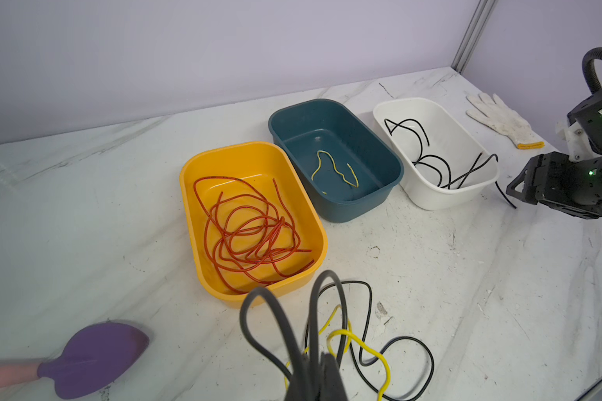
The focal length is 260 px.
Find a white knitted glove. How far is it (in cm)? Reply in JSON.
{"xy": [492, 112], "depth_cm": 67.6}
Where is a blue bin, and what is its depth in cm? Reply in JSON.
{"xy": [314, 125], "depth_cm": 55.5}
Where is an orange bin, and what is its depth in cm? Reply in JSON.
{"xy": [257, 161], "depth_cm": 46.1}
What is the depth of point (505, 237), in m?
0.457
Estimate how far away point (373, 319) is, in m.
0.359
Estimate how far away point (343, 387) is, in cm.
7.6
